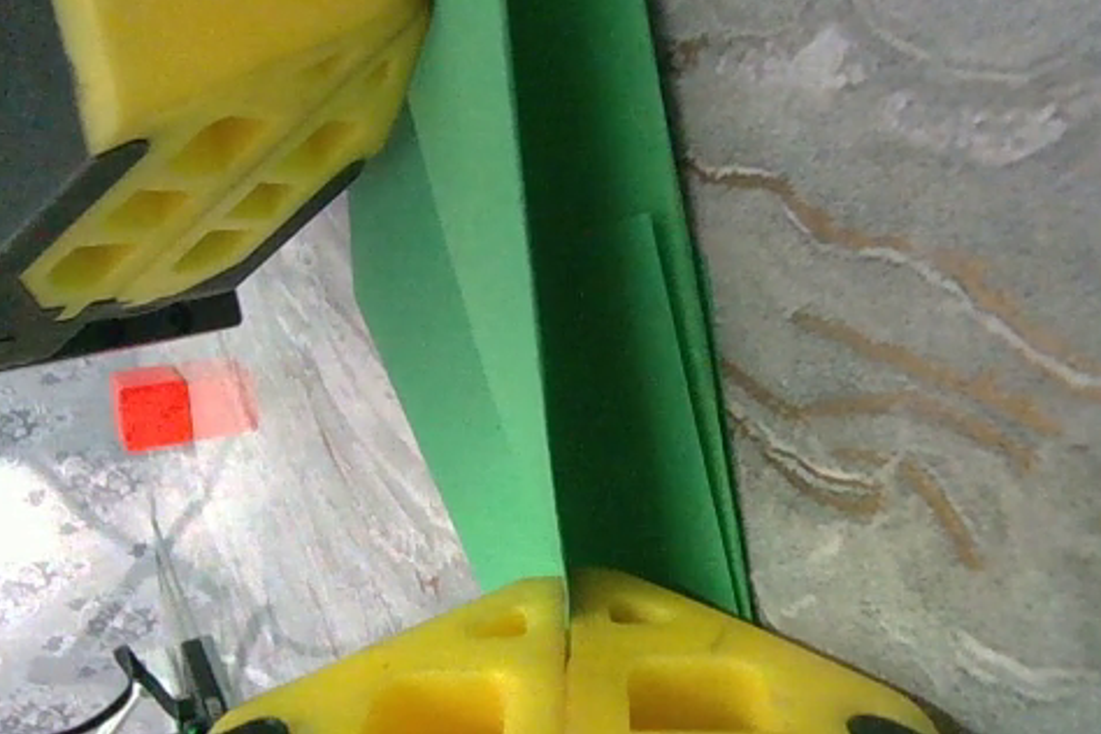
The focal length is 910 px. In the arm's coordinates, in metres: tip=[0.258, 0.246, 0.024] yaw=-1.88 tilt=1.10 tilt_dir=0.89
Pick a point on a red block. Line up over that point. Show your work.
Red block: pixel (152, 405)
Going straight down, the gripper lands at: (654, 594)
Offset right in the image ~ -0.373 m
Offset up in the image ~ -0.057 m (as if seen from straight overhead; perspective puts the point's pixel above the landing spot)
Image right, in the arm's axes = (cos(yaw), sin(yaw)) = (cos(-1.88), sin(-1.88)) = (-0.304, -0.953)
Image up, in the arm's axes = (-sin(yaw), cos(yaw)) = (0.953, -0.304)
Move = offset right * image right + offset up * image up = -0.373 * (-0.304, -0.953) + (-0.057) * (0.953, -0.304) = (0.059, 0.373) m
Target = tip + move = (0.258, 0.246) + (0.059, 0.373) = (0.317, 0.619) m
Length of the move = sqrt(0.059**2 + 0.373**2) = 0.378 m
Already lined up (within 0.02 m)? 0.378 >= 0.02, so no
